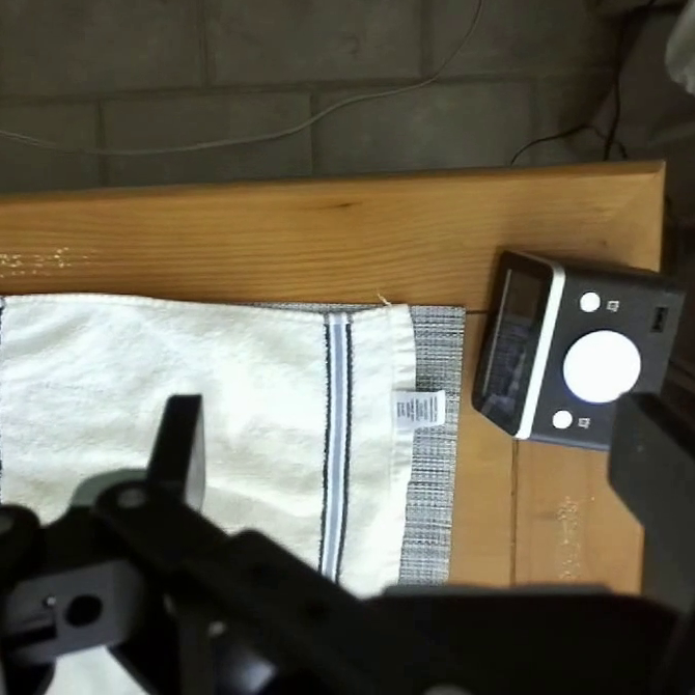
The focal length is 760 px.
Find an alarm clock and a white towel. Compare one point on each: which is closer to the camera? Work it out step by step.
Alarm clock: at (583, 325), depth ~ 40.4 cm
White towel: at (53, 371), depth ~ 49.5 cm
Comparison: 40.4 < 49.5
Closer: alarm clock
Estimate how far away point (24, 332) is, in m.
0.491
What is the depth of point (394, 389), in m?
0.486
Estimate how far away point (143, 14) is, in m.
1.053
